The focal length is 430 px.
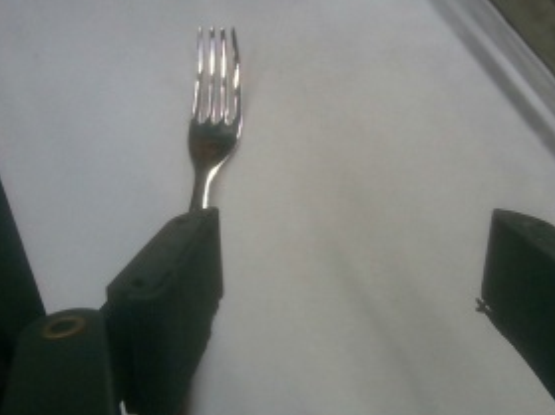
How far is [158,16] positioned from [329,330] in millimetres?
177

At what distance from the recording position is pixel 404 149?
0.190 m

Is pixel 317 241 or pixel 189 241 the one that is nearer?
pixel 189 241

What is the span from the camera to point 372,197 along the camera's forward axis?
0.608 feet

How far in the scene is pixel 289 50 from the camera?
0.212 m

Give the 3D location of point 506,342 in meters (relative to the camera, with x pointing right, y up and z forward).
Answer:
(0.090, -0.053, 0.162)

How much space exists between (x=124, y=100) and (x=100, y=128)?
0.057 feet

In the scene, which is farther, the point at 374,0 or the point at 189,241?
the point at 374,0

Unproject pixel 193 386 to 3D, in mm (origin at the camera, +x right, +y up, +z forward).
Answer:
(-32, -70, 173)

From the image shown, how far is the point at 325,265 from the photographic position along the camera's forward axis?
0.180 meters

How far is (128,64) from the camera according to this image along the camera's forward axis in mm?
220

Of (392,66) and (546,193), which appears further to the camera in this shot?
(392,66)

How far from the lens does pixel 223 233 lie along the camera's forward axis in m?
0.190

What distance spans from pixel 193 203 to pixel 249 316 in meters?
0.055

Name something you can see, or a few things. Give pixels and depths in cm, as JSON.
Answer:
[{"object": "fork", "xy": [213, 118], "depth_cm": 20.5}]

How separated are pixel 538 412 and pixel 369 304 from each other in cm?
7.4

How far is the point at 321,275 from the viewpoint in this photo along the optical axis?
17.9 cm

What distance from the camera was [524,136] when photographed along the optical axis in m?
0.185
